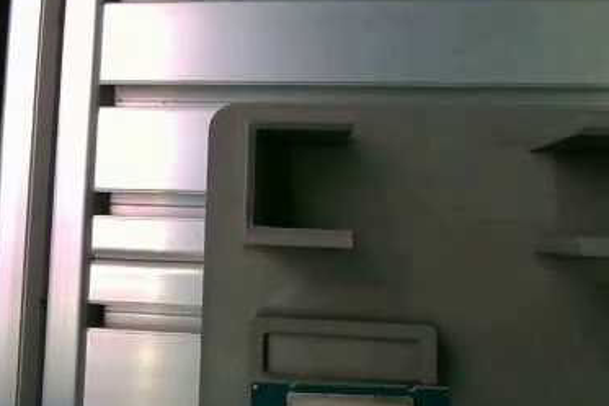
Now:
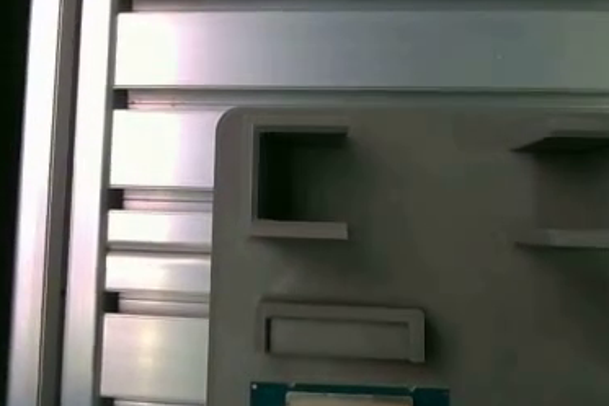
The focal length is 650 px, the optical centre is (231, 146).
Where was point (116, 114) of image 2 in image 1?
[102, 112]
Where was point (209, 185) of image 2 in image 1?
[202, 188]
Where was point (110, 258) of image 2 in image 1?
[94, 267]
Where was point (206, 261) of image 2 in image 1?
[199, 271]
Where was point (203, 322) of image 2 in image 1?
[195, 337]
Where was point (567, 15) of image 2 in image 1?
[587, 4]
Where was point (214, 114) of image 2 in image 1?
[208, 112]
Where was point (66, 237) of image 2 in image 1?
[47, 244]
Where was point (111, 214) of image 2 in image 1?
[96, 220]
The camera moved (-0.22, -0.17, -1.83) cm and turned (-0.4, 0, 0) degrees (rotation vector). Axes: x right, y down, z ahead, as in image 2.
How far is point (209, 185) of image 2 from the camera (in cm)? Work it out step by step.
In image 1: (202, 188)
Lens distortion: small
Corrected for the turn = (202, 188) rotated by (0.4, 0, 0) degrees = (202, 183)
Disparity in x = 202 − 209 = -7 px, too small to triangulate
Depth ≈ 25.3 cm
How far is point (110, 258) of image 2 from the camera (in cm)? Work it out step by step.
In image 1: (94, 267)
Lens distortion: small
Corrected for the turn = (94, 267) rotated by (0.4, 0, 0) degrees = (94, 262)
Disparity in x = 94 − 110 = -16 px
Pixels from centre = 94 − 231 = -137 px
Depth = (focal length × move right − pixels from centre × move ahead) ÷ disparity = (650 × (-0.22) − (-137) × (-1.83)) ÷ (-16) = (-143 − 250.71) ÷ (-16) = -393.71 ÷ (-16) = 24.6 cm
